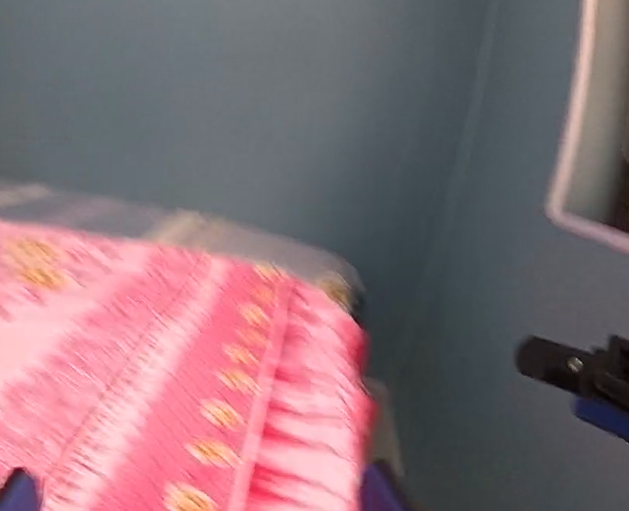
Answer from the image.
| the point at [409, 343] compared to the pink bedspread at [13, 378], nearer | The pink bedspread at [13, 378] |
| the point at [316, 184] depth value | 1.82 metres |
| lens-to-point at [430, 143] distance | 1.76 metres |
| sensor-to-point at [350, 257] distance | 1.86 metres |
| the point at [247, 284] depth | 1.02 metres |
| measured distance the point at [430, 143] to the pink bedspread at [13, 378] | 1.61 metres |
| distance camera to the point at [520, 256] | 1.08 metres |
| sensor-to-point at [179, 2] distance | 1.68 metres |
